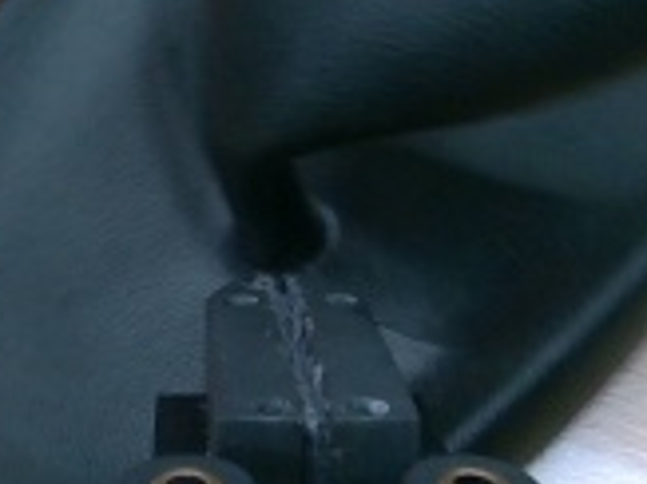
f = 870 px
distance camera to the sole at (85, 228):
0.117 metres
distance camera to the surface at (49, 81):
0.131 metres
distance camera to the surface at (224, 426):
0.077 metres
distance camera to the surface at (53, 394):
0.102 metres
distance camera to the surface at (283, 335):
0.093 metres
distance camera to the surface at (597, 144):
0.133 metres
